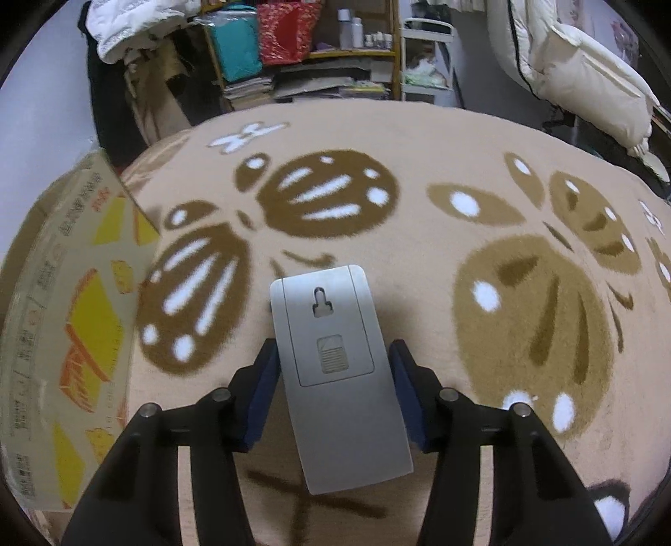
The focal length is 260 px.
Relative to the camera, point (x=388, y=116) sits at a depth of 0.292m.
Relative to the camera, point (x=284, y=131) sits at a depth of 0.277m.
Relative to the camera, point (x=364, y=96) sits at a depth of 0.833m.
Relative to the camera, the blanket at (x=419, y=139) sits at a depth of 0.251m.
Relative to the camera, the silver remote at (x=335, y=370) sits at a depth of 0.108m.
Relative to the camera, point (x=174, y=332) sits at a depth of 0.153m.
